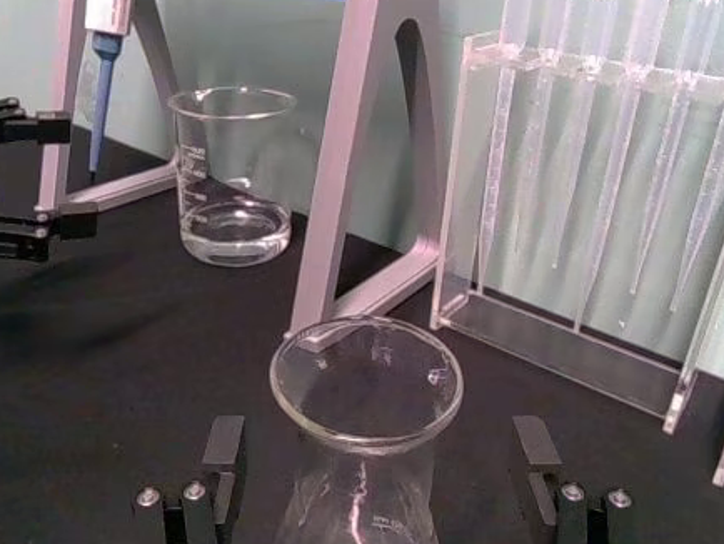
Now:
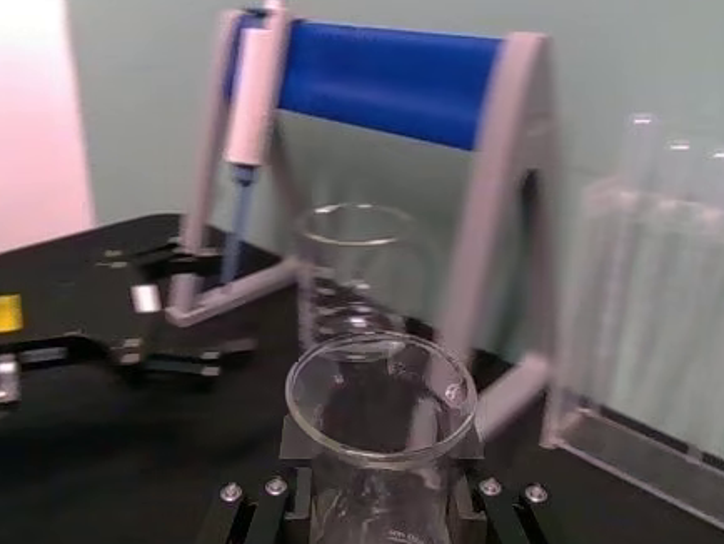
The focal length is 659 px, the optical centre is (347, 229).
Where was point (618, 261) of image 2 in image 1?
[502, 123]
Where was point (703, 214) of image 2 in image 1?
[586, 64]
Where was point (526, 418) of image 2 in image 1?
[413, 301]
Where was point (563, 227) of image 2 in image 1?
[451, 101]
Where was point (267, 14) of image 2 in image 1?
out of view
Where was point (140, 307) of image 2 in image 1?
out of view
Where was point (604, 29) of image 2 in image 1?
out of view
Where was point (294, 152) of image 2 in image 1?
[176, 42]
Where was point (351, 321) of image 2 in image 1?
[229, 208]
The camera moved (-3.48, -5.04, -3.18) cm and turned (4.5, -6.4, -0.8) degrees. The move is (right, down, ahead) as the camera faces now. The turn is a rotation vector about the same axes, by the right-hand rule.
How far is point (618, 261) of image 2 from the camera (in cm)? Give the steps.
Same point in image 1: (502, 123)
Lens distortion: small
Without the rotation = (502, 123) rotated by (-4.5, 6.4, 0.8) degrees = (581, 176)
Disparity in y = 176 - 261 = -85 px
Pixels from centre = 176 - 229 = -53 px
Depth = (focal length * move down - pixels from centre * move ahead) / disparity = (659 * (-5.04) - (-53) * (-3.18)) / (-85) = (-3321.36 - 168.54) / (-85) = -3489.9 / (-85) = 41.1 cm
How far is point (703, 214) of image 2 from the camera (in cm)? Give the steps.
Same point in image 1: (586, 64)
Lens distortion: small
Without the rotation = (586, 64) rotated by (-4.5, 6.4, 0.8) degrees = (670, 115)
Disparity in y = 115 - 214 = -99 px
Pixels from centre = 115 - 229 = -114 px
Depth = (focal length * move down - pixels from centre * move ahead) / disparity = (659 * (-5.04) - (-114) * (-3.18)) / (-99) = (-3321.36 - 362.52) / (-99) = -3683.88 / (-99) = 37.2 cm
